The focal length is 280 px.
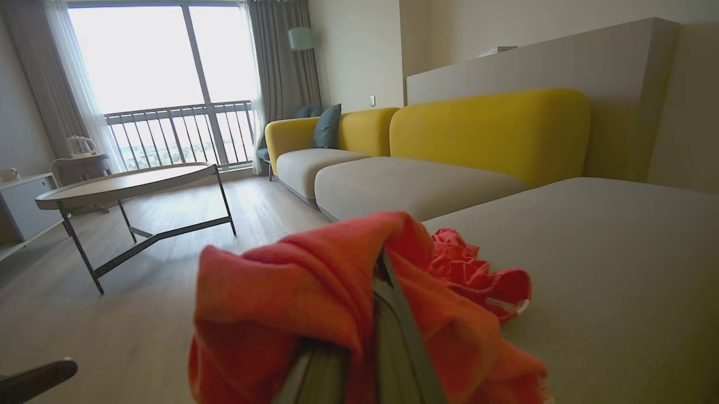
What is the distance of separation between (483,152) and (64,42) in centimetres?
373.3

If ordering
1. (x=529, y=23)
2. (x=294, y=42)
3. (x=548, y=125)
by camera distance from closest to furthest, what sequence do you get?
(x=548, y=125) → (x=529, y=23) → (x=294, y=42)

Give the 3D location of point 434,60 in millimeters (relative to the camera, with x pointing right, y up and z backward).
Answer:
(565, 1046, -2061)

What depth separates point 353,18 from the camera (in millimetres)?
2444

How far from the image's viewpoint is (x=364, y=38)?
2.364m

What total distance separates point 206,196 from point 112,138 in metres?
1.310

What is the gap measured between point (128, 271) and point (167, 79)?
8.414 feet

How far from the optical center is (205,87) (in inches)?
126.35

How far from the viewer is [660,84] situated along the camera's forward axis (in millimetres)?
876

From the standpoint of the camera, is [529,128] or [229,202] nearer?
[529,128]

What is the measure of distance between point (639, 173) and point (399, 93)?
155.4 centimetres

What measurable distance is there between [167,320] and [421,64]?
85.65 inches

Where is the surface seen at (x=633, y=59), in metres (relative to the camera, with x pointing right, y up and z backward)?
(0.895, 0.462, -0.857)

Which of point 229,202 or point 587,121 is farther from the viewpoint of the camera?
point 229,202

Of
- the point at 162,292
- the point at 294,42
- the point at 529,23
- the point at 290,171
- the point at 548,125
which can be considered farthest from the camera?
the point at 294,42

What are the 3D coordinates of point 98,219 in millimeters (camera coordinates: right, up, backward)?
(-2275, -159, -2355)

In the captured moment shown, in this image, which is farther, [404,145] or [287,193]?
[287,193]

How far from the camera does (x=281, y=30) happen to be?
3160 millimetres

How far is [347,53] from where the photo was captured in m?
2.685

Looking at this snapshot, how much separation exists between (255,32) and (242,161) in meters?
1.520

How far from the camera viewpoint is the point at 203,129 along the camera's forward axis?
10.860ft

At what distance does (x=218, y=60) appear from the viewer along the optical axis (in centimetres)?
320.6

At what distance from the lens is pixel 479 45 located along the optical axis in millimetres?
1704
